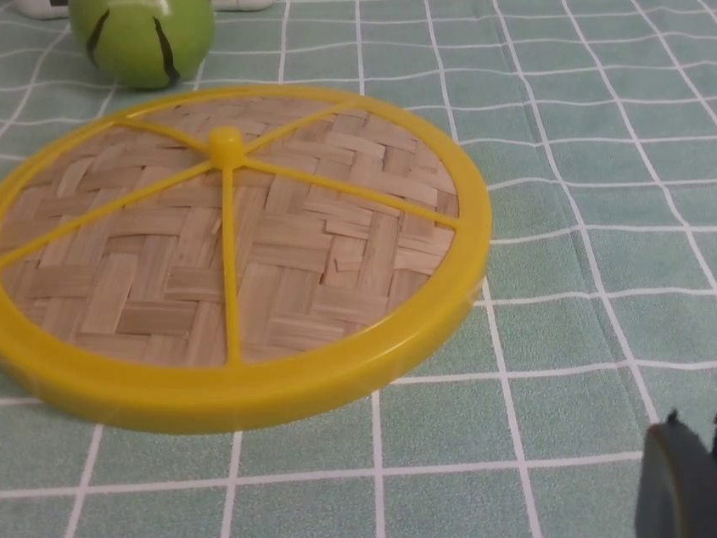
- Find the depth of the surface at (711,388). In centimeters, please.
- 27.5 cm.
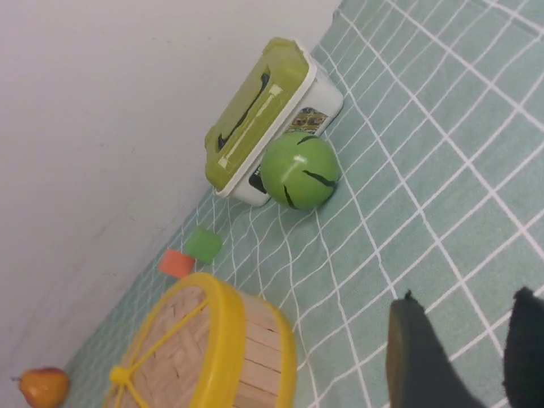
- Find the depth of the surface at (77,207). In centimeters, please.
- 82.8 cm.
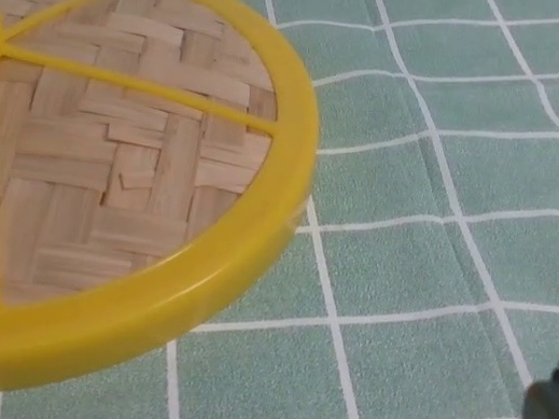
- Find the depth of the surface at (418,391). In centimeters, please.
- 27.3 cm.
